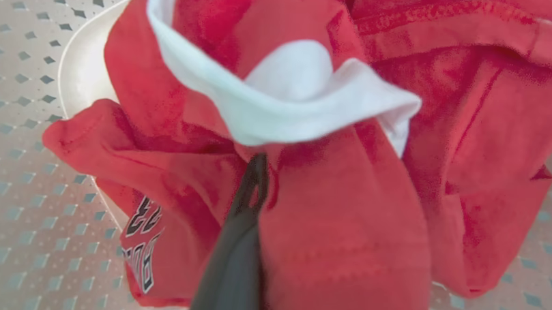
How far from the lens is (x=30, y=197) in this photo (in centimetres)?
17.1

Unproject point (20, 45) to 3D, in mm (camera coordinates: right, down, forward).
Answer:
(-123, -53, 157)

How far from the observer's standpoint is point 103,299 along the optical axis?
0.609ft

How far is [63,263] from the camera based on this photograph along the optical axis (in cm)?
17.7

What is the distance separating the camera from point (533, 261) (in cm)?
14.4

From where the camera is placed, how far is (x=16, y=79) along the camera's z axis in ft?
0.544

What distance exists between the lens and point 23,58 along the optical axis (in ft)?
0.538

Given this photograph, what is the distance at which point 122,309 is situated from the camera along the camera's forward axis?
0.191 metres

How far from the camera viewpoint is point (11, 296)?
0.479 ft

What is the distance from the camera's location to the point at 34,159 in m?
0.178
